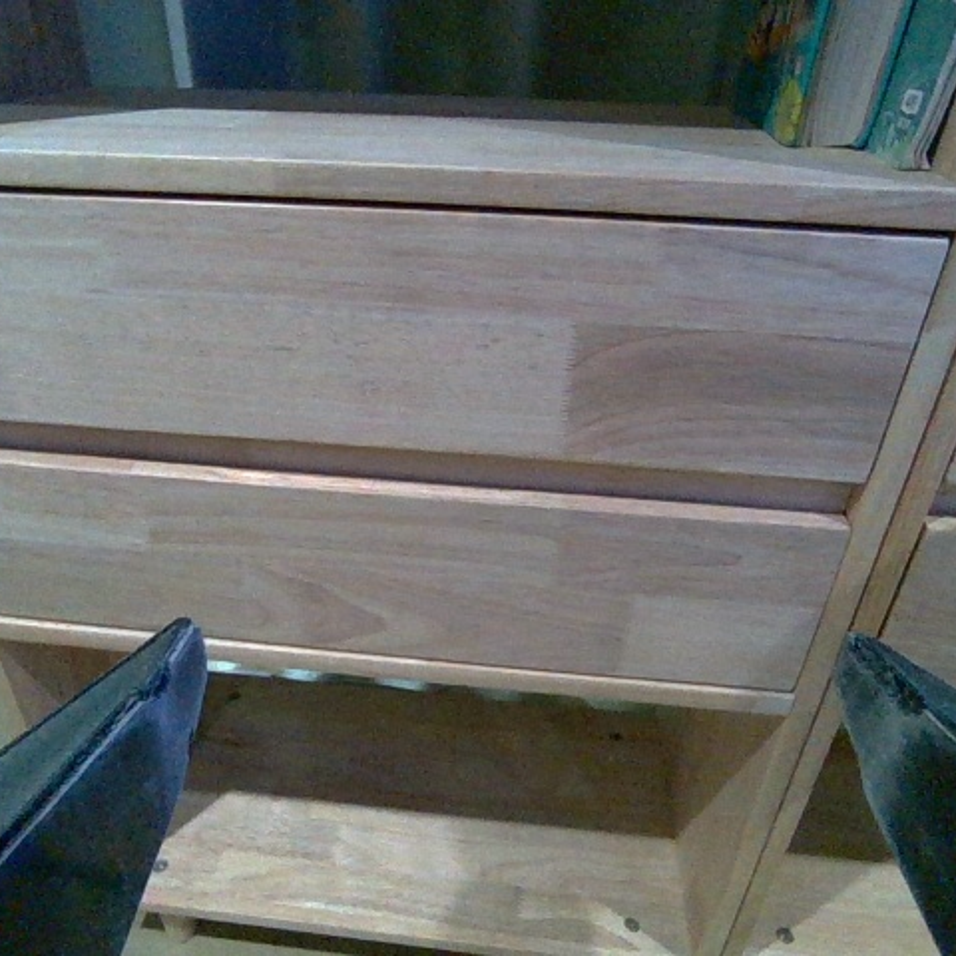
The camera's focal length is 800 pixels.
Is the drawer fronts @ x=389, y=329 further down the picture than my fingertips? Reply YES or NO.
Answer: NO.
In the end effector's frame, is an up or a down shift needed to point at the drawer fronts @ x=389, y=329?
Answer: It's down.
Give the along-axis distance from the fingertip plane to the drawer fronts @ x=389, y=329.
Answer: 0.319 metres ahead.
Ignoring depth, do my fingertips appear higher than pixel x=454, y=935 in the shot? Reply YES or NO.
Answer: YES.
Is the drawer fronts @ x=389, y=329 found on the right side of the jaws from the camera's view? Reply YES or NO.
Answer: NO
